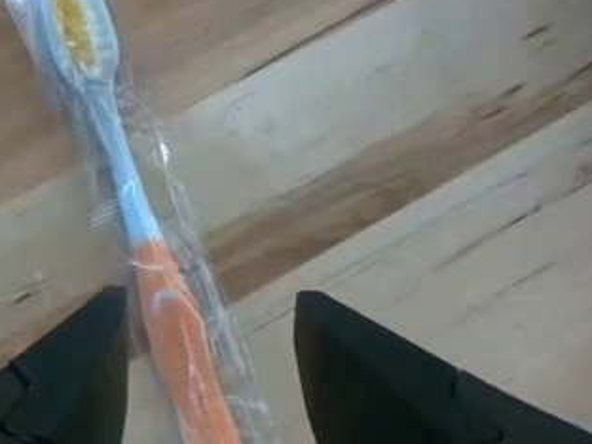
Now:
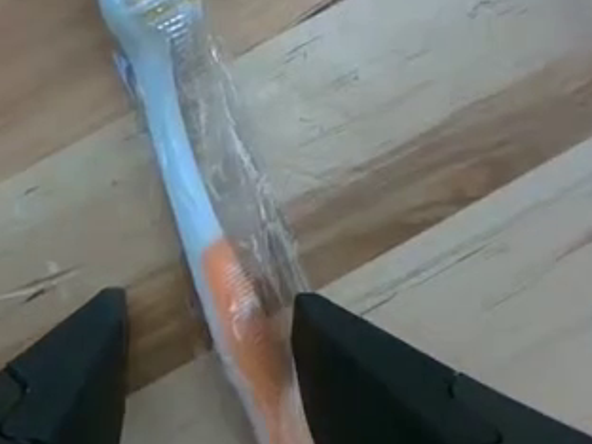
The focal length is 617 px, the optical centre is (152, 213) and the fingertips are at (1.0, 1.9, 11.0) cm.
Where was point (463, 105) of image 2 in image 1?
[363, 147]
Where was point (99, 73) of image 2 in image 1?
[75, 122]
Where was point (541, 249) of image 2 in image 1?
[424, 259]
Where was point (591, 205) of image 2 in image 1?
[462, 227]
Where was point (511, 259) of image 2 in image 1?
[401, 268]
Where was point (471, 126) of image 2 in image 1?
[369, 164]
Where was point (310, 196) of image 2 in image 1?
[242, 219]
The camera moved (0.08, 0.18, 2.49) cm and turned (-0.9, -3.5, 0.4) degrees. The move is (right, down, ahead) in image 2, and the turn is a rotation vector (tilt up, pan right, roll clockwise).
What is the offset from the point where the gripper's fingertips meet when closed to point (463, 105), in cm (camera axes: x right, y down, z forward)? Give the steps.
Same point in image 1: (363, 147)
Lens distortion: small
Without the rotation = (363, 147) rotated by (0.9, 3.5, -0.4) degrees = (406, 134)
Parallax in x = 406 − 463 = -57 px
Pixels from centre = 406 − 152 = 254 px
Depth = (focal length × move right − pixels from centre × move ahead) ÷ parallax = (617 × 0.08 − 254 × 2.49) ÷ (-57) = (49.36 − 632.46) ÷ (-57) = -583.1 ÷ (-57) = 10.2 cm
Right of the camera = (x − centre x) × depth ÷ focal length = (463 − 152) × 10.2 ÷ 617 = 5.1 cm
Down from the camera = (y − centre y) × depth ÷ focal length = (105 − 213) × 10.2 ÷ 617 = -1.8 cm
From the fingertips = (right, down, depth) − fingertips = (5.1, -1.8, 10.2) − (1.0, 1.9, 11.0) = (4.1, -3.7, -0.8) cm
Between the fingers? no
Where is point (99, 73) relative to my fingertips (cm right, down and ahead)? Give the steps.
Same point in image 1: (75, 122)
Lens distortion: small
Without the rotation = (75, 122) rotated by (0.9, 3.5, -0.4) degrees = (112, 113)
Parallax in y = 113 − 73 = 40 px
Pixels from centre = 113 − 213 = -100 px
Depth = (focal length × move down − pixels from centre × move ahead) ÷ parallax = (617 × 0.18 − (-100) × 2.49) ÷ 40 = (111.06 − (-249)) ÷ 40 = 360.06 ÷ 40 = 9.0 cm
Right of the camera = (x − centre x) × depth ÷ focal length = (99 − 152) × 9.0 ÷ 617 = -0.8 cm
Down from the camera = (y − centre y) × depth ÷ focal length = (73 − 213) × 9.0 ÷ 617 = -2.0 cm
From the fingertips = (right, down, depth) − fingertips = (-0.8, -2.0, 9.0) − (1.0, 1.9, 11.0) = (-1.8, -3.9, -2.0) cm
Between the fingers? no
